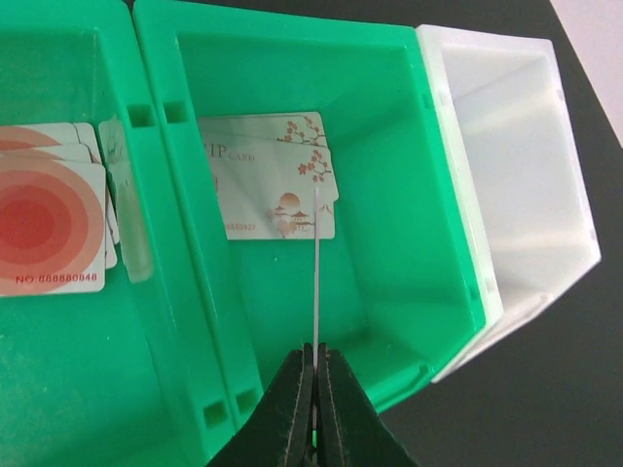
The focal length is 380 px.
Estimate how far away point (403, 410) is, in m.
0.244
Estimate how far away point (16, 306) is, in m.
0.148
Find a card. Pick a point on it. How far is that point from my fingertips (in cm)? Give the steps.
Where the fingertips would meet: pixel (314, 368), depth ≈ 9.6 cm
Card: pixel (53, 199), depth ≈ 15.1 cm
Ahead = object depth − fingertip depth = 15.1 − 9.6 = 5.5 cm
Right of the fingertips ≈ -10.4 cm
Down from the fingertips ≈ -4.8 cm
Distance = √(ahead² + right² + down²) = √(5.5² + (-10.4)² + (-4.8)²) = 12.7 cm
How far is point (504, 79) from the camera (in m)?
0.250
